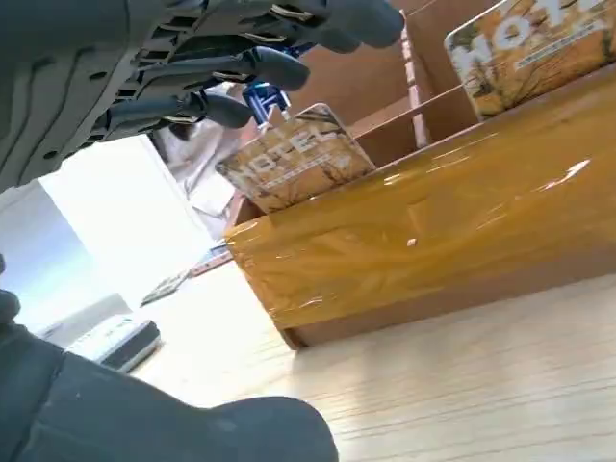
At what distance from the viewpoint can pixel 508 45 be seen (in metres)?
0.12

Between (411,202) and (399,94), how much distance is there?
0.487 feet

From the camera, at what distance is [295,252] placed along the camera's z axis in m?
0.18

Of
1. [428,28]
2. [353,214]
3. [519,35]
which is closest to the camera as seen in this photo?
[519,35]

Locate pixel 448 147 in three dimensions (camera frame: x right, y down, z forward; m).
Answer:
(0.047, -0.028, 0.144)

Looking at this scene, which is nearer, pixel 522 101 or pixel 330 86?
pixel 522 101

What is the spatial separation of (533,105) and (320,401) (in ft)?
0.41

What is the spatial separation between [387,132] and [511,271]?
73 mm

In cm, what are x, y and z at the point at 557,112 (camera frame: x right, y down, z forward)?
(7.6, -3.6, 13.0)

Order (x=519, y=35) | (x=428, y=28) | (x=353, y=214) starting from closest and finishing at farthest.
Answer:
1. (x=519, y=35)
2. (x=353, y=214)
3. (x=428, y=28)

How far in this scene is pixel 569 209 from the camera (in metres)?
0.14

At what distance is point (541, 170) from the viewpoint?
138 mm

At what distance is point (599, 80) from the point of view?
12.4 cm

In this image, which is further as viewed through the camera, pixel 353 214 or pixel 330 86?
pixel 330 86

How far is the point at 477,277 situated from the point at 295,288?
0.07 meters

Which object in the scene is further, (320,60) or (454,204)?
(320,60)

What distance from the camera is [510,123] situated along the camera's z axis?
0.14 meters

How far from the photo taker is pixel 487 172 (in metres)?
0.14

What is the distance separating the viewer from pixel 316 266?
0.18m

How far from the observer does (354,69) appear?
0.28 metres

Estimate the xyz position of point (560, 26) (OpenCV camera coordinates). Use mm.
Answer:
(68, -55, 115)

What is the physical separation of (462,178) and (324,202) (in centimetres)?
5.1

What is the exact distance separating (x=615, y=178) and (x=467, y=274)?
0.06 meters
